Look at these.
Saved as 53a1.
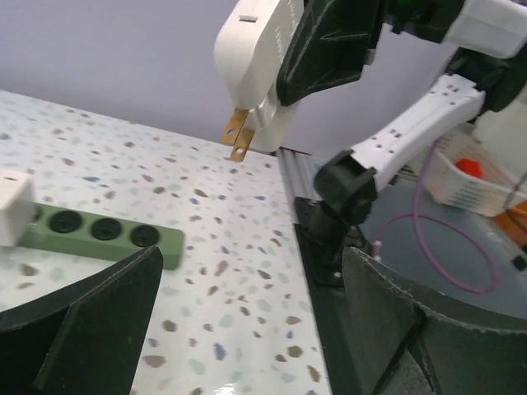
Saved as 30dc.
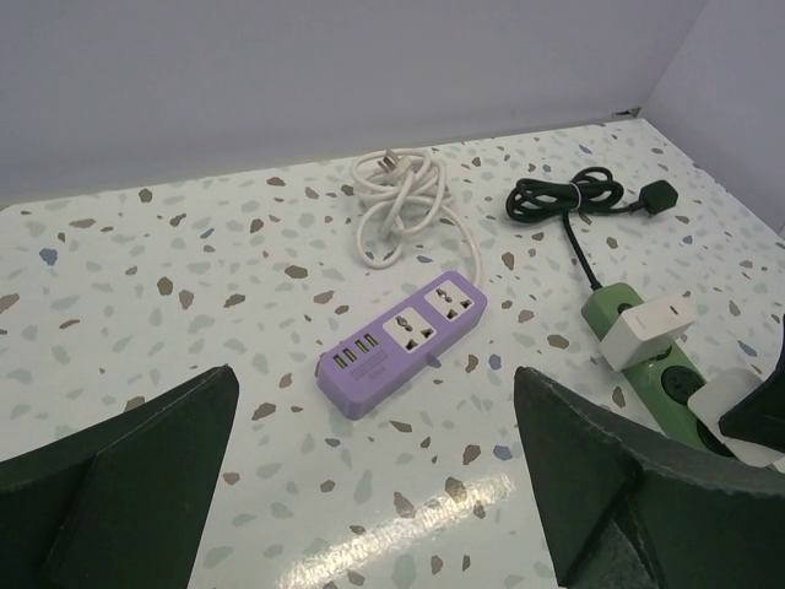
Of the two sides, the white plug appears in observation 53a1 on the left.
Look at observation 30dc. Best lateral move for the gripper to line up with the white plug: right.
